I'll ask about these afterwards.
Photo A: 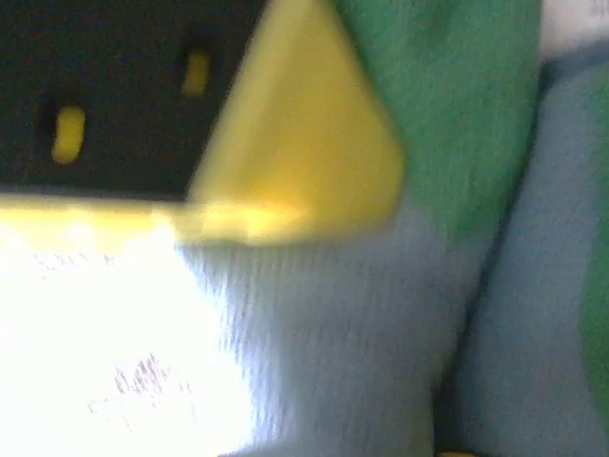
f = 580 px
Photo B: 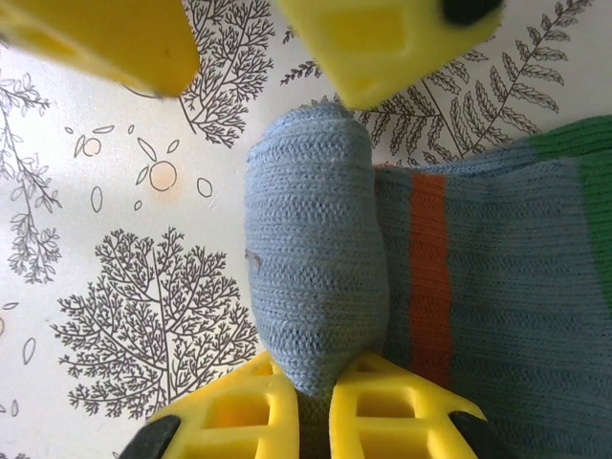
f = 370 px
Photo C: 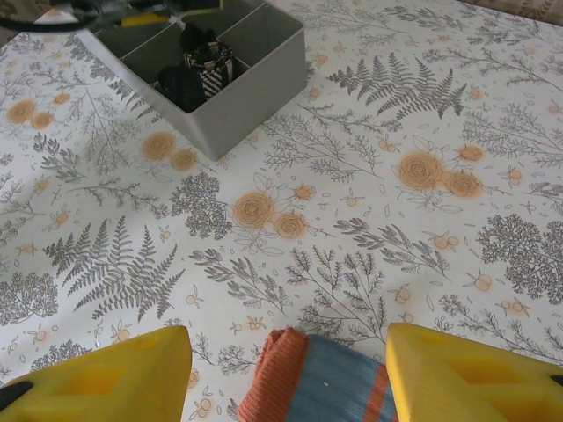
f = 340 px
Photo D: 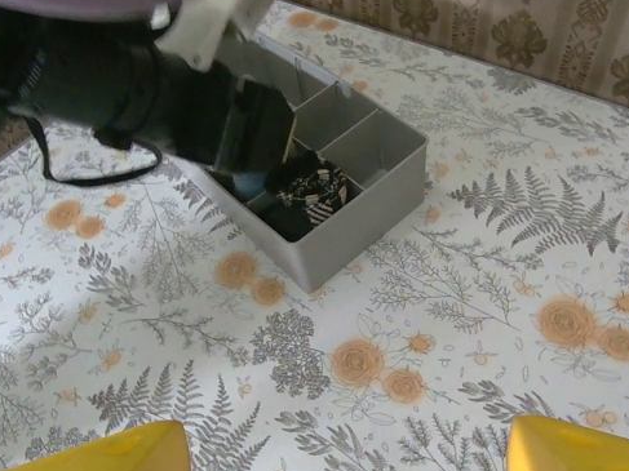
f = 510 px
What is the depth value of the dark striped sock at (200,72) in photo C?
12 inches, roughly.
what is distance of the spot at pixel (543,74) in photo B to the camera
4 inches, roughly.
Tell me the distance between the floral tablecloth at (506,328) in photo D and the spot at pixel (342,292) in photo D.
roughly 6 inches
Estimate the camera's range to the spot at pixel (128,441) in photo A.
The depth is 6 inches.
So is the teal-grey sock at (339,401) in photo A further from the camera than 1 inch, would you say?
yes
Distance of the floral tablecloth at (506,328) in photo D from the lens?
It's roughly 16 inches from the lens.
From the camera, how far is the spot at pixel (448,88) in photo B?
Estimated at 4 inches.
